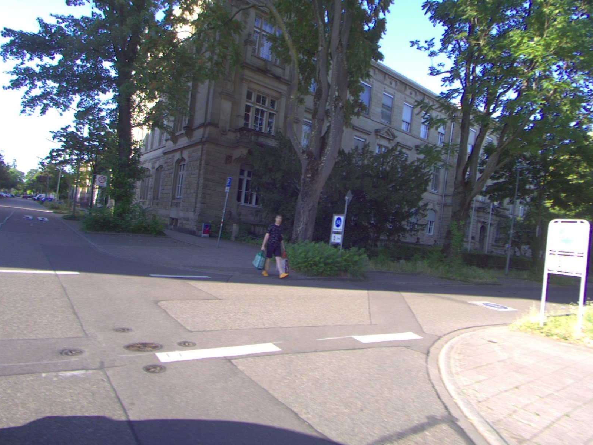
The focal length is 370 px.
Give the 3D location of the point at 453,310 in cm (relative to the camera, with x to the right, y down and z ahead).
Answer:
(409, 220, 951)

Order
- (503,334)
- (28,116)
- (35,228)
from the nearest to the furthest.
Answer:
(503,334) < (35,228) < (28,116)

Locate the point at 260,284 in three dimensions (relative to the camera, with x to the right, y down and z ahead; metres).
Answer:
(-0.94, 1.55, 9.55)

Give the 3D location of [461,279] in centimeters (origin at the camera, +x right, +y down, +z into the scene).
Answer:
(817, 272, 1809)

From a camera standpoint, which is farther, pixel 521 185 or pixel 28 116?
pixel 521 185

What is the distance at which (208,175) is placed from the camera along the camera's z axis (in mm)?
23560

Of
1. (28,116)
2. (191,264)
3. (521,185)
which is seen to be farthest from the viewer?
(521,185)

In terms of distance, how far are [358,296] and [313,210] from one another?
5.65m

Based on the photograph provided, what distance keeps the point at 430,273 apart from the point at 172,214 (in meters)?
18.6

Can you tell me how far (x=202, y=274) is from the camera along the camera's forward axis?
1000 centimetres

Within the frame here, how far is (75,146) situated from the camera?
27986mm

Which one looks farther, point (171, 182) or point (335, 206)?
point (171, 182)

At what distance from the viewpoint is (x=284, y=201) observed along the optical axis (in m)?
20.8

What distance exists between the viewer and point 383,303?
8853mm

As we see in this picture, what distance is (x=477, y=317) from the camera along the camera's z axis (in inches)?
355

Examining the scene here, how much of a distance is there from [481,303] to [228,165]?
1769 centimetres

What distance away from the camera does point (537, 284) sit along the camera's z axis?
23227 mm

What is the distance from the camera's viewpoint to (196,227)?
76.2ft

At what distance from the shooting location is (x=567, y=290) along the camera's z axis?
21.4m

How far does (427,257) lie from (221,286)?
52.8ft

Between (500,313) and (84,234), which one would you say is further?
(84,234)

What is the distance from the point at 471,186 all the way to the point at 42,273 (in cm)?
2001

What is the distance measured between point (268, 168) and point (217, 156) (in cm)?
615
